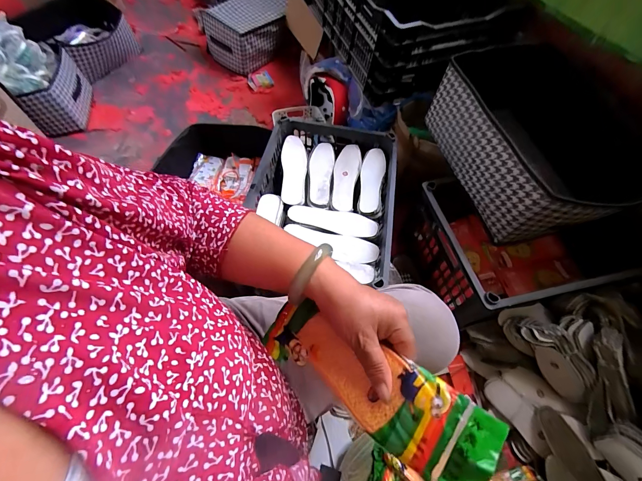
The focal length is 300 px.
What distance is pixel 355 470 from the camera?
2.055 feet

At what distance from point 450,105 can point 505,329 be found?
54.8 cm

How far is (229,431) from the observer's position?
20.9cm

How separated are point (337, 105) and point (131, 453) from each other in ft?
3.832

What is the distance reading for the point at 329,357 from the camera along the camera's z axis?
1.017ft

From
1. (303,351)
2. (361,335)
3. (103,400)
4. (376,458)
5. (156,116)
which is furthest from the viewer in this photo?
(156,116)

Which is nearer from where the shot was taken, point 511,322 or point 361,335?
point 361,335

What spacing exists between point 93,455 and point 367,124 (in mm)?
1030

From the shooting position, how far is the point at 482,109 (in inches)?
24.74

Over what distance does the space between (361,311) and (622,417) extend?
0.786 m

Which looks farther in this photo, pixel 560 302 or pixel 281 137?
pixel 281 137

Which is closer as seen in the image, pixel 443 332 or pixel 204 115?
pixel 443 332

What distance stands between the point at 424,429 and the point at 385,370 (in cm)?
5.4

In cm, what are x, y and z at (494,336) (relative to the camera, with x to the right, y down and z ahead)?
(44.8, 24.8, 77.3)

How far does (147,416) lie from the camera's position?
167 mm

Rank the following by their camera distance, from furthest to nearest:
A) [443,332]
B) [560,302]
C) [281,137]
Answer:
[281,137] → [560,302] → [443,332]

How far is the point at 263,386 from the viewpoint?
11.34 inches

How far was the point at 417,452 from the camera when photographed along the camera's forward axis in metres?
0.250

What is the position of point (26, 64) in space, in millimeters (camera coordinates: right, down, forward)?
(-1139, -682, 1159)

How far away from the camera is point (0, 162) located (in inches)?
6.05

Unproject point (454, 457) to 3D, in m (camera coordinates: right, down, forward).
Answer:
(0.106, 0.173, 0.239)

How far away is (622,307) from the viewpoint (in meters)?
0.753

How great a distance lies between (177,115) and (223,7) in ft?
2.204
